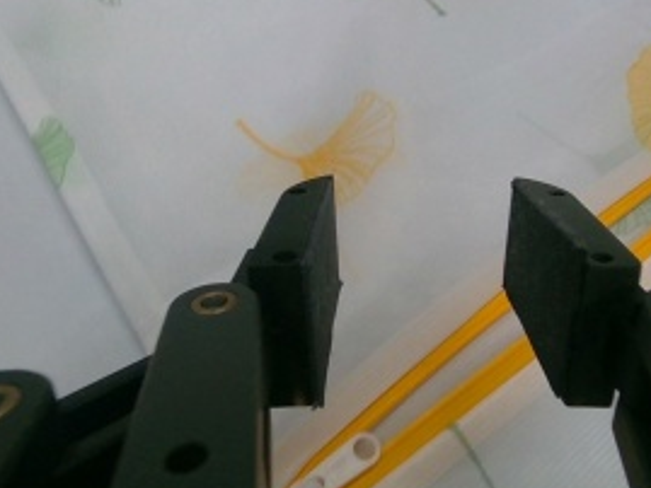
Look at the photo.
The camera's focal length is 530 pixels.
(1) If you stretched a string from pixel 591,25 straight to pixel 504,344, how long would it be?
Solution: 14.0 cm
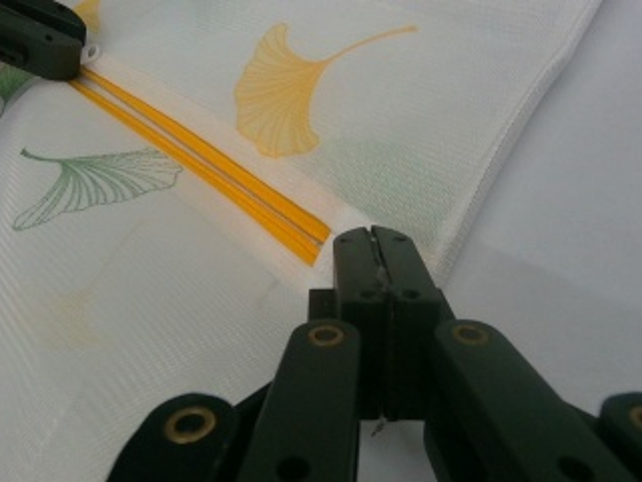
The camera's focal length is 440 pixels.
(2) If you stretched a string from pixel 11,149 straight to pixel 612,438, how long would it be?
Solution: 22.5 cm
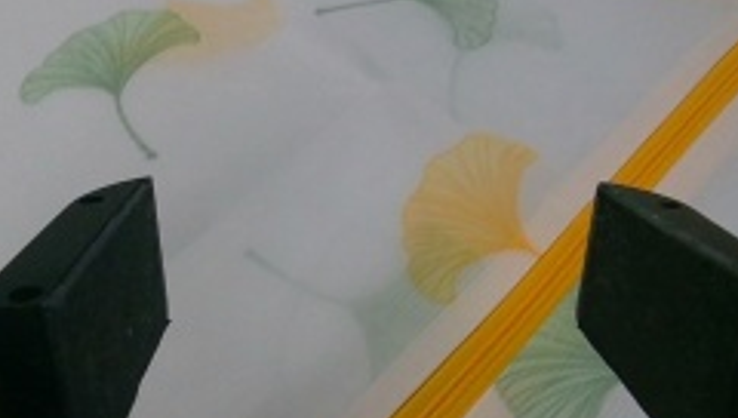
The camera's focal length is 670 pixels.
(3) If you stretched a string from pixel 229,87 straight to pixel 133,84, how long would it be?
Solution: 2.9 cm
